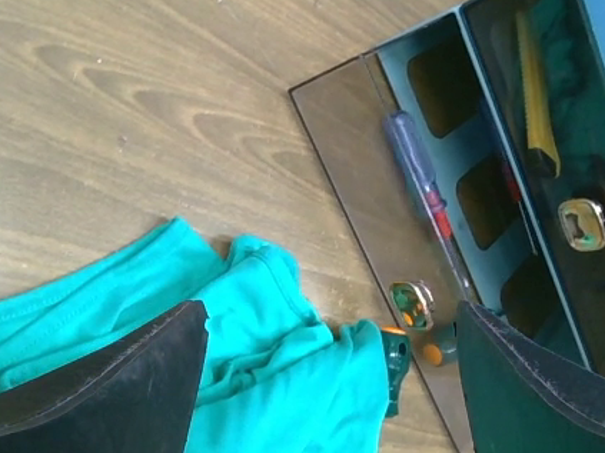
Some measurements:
In this image, is point (35,33) over 6 inches away from the camera? Return a boolean.
True
how far between point (119,385) and point (116,20)
Answer in inches.
10.5 inches
I wonder if point (119,385) is further away from the camera than point (116,20). Return a boolean.
False
Which sits closer to the camera, point (458,412) or point (262,253), in this frame?
Point (262,253)
What distance is point (172,156) from the camera at (inches)?
12.9 inches
